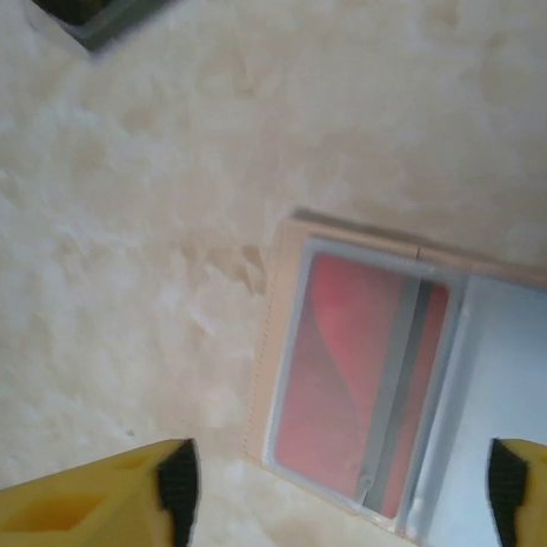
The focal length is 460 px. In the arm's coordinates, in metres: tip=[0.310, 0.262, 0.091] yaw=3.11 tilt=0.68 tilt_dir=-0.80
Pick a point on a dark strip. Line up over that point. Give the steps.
Dark strip: at (373, 500)
Going straight down, the gripper lands at: (447, 393)
Gap right in the image ≈ -0.030 m
Gap up in the image ≈ -0.044 m
Image right, in the arm's axes = (cos(yaw), sin(yaw)) = (cos(3.11), sin(3.11)) = (-1.000, 0.032)
Image up, in the arm's axes = (-sin(yaw), cos(yaw)) = (-0.032, -1.000)
Move = gap right × image right + gap up × image up = -0.030 × (-1.000, 0.032) + (-0.044) × (-0.032, -1.000) = (0.031, 0.043) m
Goal = tip + move = (0.310, 0.262) + (0.031, 0.043) = (0.341, 0.305) m
Length of the move = √(0.031² + 0.043²) = 0.053 m
Lined up to begin with (within 0.02 m)? 0.053 ≥ 0.02, so no
